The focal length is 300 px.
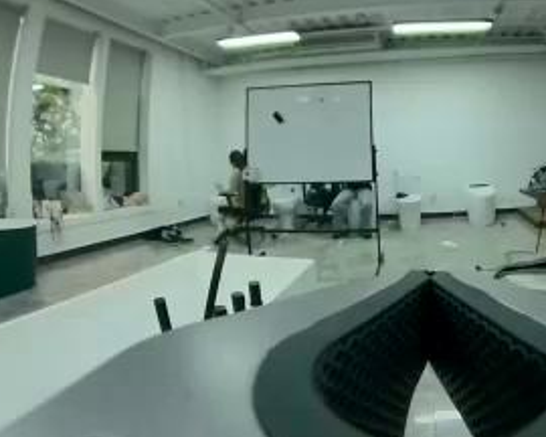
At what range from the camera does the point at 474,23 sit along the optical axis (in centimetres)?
231.1

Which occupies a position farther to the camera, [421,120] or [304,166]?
[421,120]

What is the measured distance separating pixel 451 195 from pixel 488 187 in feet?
1.92

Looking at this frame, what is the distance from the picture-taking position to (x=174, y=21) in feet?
12.84

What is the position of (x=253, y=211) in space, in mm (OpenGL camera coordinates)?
(-230, 83, -3996)

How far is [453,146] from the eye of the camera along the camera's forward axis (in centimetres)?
376.6

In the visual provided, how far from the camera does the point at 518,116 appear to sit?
3.17 m

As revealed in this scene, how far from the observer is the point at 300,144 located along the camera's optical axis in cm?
277.1

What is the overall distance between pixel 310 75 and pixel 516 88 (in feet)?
10.71

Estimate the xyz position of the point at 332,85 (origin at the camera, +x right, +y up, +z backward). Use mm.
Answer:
(457, 1141, -2519)

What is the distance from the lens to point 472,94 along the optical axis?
135.26 inches

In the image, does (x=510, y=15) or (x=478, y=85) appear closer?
(x=510, y=15)

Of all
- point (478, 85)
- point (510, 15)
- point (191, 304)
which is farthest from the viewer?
point (478, 85)

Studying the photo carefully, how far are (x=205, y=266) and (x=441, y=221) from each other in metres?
3.39

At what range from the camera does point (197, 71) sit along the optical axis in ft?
16.77

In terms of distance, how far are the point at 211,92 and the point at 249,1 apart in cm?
238.3

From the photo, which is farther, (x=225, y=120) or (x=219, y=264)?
(x=225, y=120)

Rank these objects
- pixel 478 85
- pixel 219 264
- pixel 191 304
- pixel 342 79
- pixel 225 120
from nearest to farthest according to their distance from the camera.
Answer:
pixel 219 264, pixel 191 304, pixel 478 85, pixel 342 79, pixel 225 120

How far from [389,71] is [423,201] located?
2.06 m

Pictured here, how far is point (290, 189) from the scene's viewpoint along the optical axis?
4841 millimetres

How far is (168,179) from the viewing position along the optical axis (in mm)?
5005

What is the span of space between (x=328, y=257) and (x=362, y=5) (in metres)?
2.77

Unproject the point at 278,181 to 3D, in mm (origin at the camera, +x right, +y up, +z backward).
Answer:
(39, 336, -2945)
